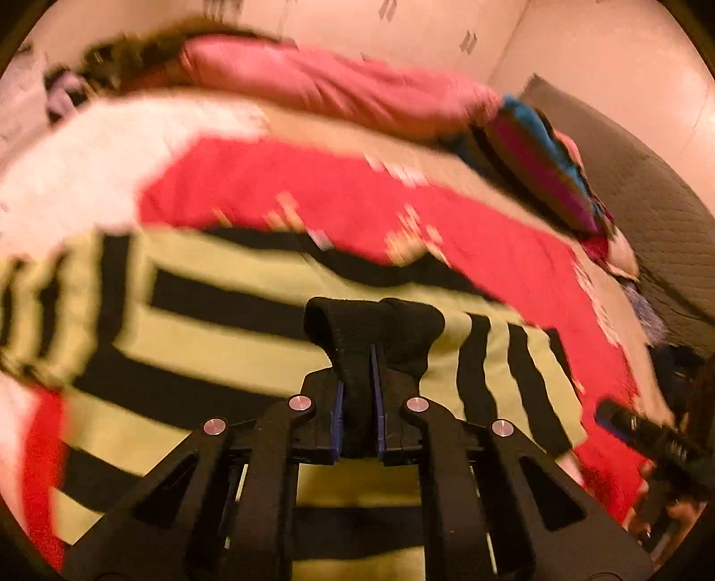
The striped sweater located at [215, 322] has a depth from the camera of 174 mm.
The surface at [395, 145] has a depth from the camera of 571 mm.
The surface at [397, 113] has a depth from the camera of 584 mm.
